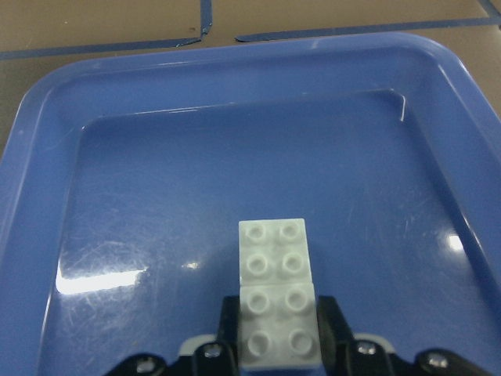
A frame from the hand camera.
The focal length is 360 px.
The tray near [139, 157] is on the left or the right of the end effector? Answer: I'm going with left.
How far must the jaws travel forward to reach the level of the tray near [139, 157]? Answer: Estimated 72 millimetres.
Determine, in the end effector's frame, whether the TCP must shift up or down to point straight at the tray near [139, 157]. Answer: The gripper should go up.
